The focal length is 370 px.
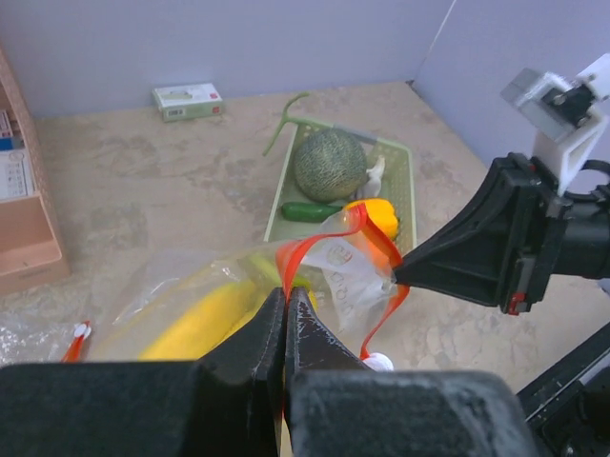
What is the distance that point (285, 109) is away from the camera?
0.604 metres

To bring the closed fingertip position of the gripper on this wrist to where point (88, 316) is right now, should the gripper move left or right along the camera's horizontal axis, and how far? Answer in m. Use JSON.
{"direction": "left", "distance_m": 0.258}

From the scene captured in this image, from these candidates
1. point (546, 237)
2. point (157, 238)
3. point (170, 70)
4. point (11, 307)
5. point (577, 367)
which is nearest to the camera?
point (546, 237)

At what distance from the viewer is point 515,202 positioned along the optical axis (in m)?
0.233

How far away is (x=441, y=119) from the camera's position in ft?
2.946

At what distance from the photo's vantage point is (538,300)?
0.251 m

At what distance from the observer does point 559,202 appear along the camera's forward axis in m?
0.215

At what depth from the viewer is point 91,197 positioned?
536mm

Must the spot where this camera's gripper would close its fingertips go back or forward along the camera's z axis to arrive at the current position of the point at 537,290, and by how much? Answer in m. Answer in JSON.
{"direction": "forward", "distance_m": 0.099}

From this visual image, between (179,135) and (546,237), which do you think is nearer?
(546,237)

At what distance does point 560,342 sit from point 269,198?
1.736ft

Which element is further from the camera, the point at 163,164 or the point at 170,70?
the point at 170,70

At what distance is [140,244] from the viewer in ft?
1.683

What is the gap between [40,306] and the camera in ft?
1.426

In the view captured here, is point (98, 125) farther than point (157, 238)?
Yes

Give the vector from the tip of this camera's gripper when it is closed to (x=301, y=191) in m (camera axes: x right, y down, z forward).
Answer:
(-0.006, -0.092, 0.480)

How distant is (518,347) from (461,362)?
112 millimetres

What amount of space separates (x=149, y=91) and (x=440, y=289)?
62.1 cm

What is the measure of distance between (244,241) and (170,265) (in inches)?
4.37

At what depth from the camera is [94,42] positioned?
1.848 ft

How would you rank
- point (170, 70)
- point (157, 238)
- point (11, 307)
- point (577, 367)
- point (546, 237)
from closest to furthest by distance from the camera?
point (546, 237) → point (11, 307) → point (157, 238) → point (577, 367) → point (170, 70)

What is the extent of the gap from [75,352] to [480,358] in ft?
1.733

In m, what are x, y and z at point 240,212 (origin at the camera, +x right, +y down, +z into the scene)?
(-0.109, -0.030, 0.586)

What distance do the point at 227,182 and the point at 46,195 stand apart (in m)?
0.252

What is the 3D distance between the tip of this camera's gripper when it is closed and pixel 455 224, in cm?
17.6

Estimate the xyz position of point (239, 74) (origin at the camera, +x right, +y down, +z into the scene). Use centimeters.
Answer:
(-13.8, -31.0, 72.9)

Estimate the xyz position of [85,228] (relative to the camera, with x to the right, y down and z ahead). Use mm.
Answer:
(-309, -4, 506)
